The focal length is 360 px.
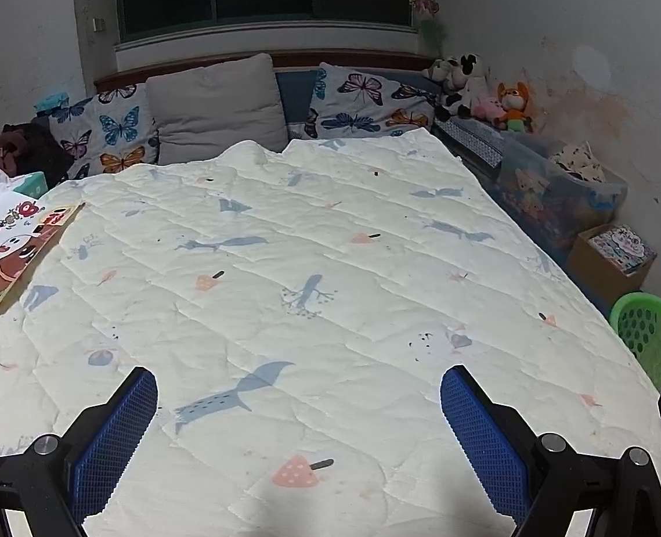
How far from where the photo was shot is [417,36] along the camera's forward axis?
6.698ft

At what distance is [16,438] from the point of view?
169mm

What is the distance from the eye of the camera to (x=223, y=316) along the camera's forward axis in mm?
298

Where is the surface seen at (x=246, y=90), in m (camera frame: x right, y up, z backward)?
(-0.349, 0.774, -1.383)

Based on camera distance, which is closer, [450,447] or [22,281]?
[450,447]

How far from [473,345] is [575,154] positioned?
3.314 ft

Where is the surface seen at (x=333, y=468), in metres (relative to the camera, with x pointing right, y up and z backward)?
(0.004, -0.122, -0.195)

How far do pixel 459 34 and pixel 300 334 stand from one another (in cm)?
202.7

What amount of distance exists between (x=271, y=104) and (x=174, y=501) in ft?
5.114

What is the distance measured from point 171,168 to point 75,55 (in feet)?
5.035

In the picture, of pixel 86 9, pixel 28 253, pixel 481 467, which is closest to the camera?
pixel 481 467

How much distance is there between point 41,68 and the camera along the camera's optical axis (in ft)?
3.925

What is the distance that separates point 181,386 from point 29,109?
208.9 cm

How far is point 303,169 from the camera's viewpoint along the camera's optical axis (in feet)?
1.835

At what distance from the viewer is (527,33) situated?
1110 millimetres

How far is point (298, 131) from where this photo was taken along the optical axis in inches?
61.93

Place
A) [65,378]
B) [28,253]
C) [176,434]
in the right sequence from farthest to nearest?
[28,253]
[65,378]
[176,434]

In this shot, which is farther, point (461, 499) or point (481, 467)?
point (461, 499)

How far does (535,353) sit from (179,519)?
11.72 inches

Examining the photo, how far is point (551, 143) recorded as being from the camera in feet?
3.616

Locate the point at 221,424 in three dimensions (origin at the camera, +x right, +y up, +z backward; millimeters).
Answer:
(-71, -105, -215)

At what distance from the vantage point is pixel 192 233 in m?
0.402

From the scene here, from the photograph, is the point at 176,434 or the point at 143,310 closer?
the point at 176,434
